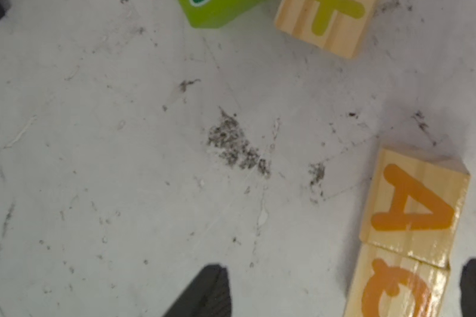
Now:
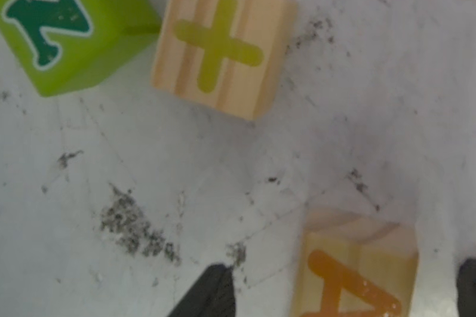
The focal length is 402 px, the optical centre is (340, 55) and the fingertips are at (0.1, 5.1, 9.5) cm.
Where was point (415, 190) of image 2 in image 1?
[465, 132]
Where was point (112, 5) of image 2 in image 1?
out of view
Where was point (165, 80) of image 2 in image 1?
[285, 23]
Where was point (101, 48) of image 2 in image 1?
out of view
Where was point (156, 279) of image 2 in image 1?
[248, 187]
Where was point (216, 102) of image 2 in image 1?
[324, 44]
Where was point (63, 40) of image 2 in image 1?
out of view
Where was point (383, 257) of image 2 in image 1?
[443, 173]
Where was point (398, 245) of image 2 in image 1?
[453, 167]
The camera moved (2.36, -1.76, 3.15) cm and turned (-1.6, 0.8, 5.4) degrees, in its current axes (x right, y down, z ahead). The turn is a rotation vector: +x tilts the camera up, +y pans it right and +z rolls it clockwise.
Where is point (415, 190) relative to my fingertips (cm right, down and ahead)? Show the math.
In image 1: (465, 132)
Lens distortion: small
Corrected for the turn = (465, 132) rotated by (1.6, -0.8, -5.4) degrees = (464, 108)
Parallax in y = 108 - 190 = -82 px
Pixels from centre = 108 - 55 = 53 px
Depth = (focal length × move down - pixels from centre × move ahead) / parallax = (402 × (-1.76) - 53 × 3.15) / (-82) = (-707.52 - 166.95) / (-82) = -874.47 / (-82) = 10.7 cm
Right of the camera ≈ 2.0 cm
Down from the camera ≈ 3.4 cm
Offset = (right, down, depth) - fingertips = (2.0, 3.4, 10.7) - (0.1, 5.1, 9.5) = (1.9, -1.7, 1.2) cm
Between the fingers? no
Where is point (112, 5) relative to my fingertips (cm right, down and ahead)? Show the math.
In image 1: out of view, so can't triangulate
Estimated depth ≈ 9.9 cm
Right of the camera = (x - centre x) × depth / focal length = (112 - 340) × 9.9 / 402 = -5.6 cm
Down from the camera = (y - centre y) × depth / focal length = (5 - 55) × 9.9 / 402 = -1.2 cm
Offset = (right, down, depth) - fingertips = (-5.6, -1.2, 9.9) - (0.1, 5.1, 9.5) = (-5.7, -6.3, 0.4) cm
Between the fingers? no
